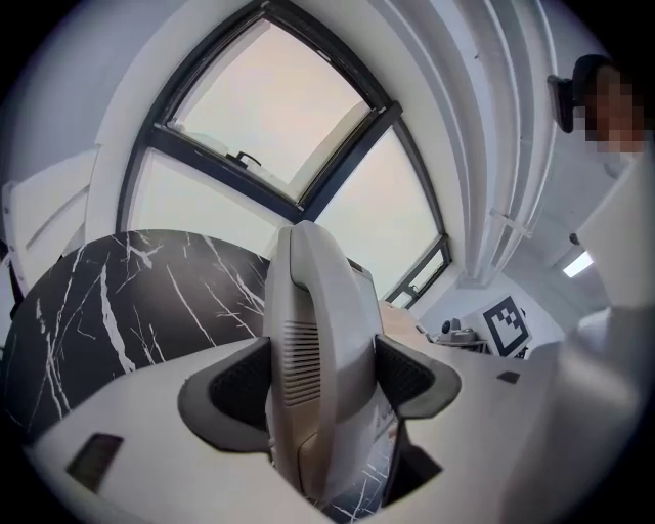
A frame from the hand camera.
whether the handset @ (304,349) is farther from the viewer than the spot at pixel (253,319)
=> no
